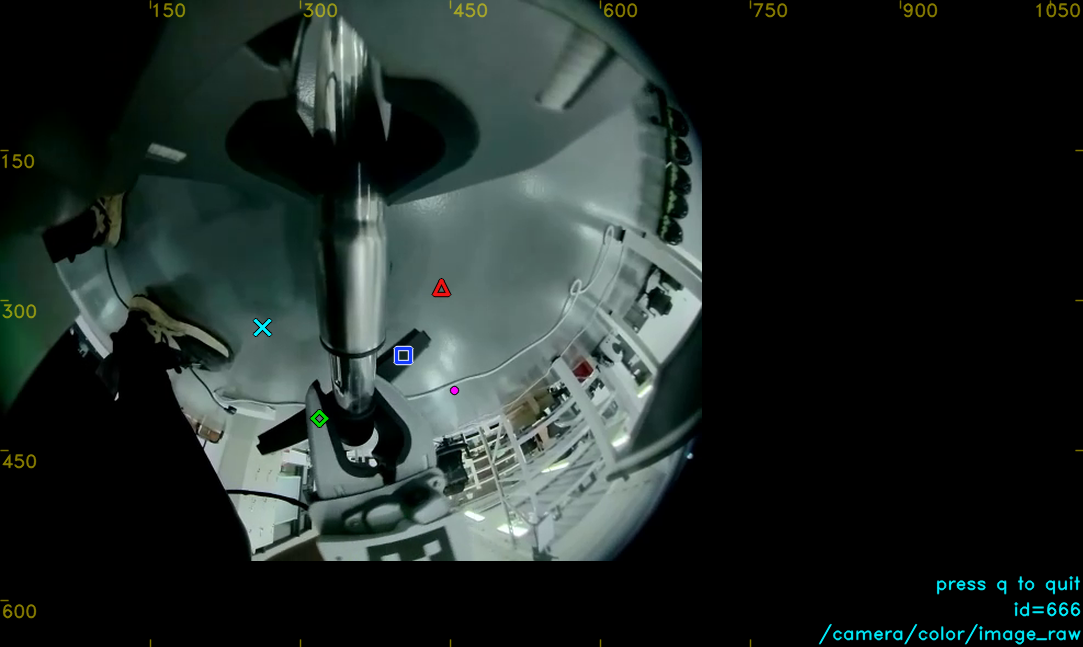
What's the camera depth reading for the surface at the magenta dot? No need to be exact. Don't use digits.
four hundred sixty-eight millimetres
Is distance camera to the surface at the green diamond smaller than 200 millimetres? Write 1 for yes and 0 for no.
1
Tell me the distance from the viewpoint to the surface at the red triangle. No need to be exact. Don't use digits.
two hundred forty-eight millimetres
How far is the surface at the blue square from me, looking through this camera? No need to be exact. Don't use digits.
one hundred eighty-seven millimetres
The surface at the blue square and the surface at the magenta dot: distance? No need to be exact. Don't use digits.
five hundred one millimetres
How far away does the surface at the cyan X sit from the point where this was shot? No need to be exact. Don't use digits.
two hundred ninety-two millimetres
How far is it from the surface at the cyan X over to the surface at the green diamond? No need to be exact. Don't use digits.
two hundred thirty-five millimetres
